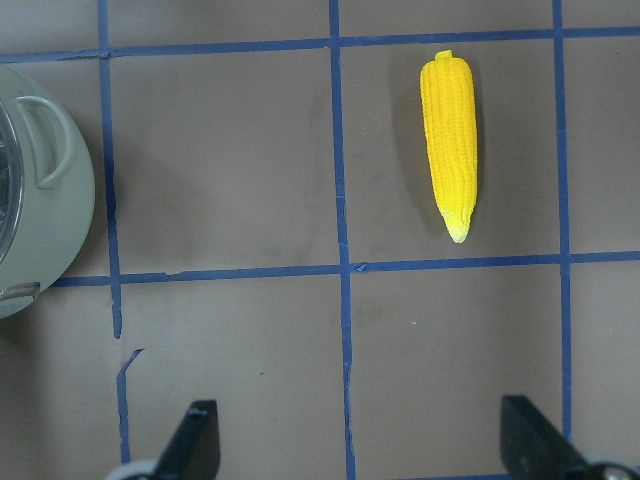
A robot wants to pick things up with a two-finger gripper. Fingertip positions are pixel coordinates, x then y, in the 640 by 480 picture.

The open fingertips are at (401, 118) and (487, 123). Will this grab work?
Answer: Yes

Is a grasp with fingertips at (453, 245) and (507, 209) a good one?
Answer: No

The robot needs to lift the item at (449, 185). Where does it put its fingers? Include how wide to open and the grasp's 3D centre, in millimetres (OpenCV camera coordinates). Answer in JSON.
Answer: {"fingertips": [[415, 152], [480, 148]], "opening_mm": 68, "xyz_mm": [130, -93, 475]}

